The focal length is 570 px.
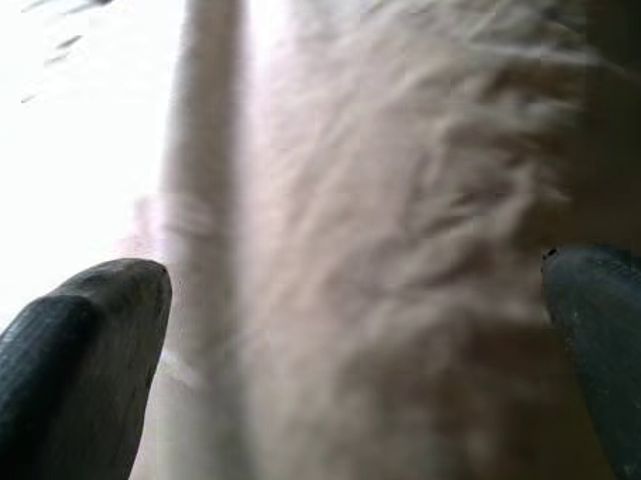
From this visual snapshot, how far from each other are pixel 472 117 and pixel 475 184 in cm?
2.6

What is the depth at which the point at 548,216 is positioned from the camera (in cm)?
15.6

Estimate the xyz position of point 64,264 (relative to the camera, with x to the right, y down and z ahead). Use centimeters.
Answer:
(-9.3, 0.9, 21.2)

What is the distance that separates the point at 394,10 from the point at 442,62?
4.3 centimetres

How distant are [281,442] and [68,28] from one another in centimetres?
64.0

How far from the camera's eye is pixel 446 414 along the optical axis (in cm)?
12.4

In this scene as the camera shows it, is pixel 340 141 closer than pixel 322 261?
No

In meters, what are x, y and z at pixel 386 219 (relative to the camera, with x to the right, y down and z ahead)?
(0.018, -0.005, 0.156)

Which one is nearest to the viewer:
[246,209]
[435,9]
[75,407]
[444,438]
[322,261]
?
[75,407]

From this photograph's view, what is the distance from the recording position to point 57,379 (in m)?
0.063

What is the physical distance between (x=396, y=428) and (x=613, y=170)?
0.116 meters

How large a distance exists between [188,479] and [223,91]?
0.161m

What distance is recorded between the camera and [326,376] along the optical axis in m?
0.131

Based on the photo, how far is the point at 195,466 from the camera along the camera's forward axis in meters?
0.123

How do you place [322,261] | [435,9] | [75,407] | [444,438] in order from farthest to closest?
[435,9]
[322,261]
[444,438]
[75,407]

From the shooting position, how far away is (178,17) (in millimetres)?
307

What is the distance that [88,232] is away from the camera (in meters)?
0.218

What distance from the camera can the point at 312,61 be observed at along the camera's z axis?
0.726 feet

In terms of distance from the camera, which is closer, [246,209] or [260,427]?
[260,427]

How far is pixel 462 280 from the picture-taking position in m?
0.142

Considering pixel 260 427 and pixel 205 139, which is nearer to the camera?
pixel 260 427

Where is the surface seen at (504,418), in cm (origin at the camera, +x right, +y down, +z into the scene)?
(4.3, 4.1, 12.6)

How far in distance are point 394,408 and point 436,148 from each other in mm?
80
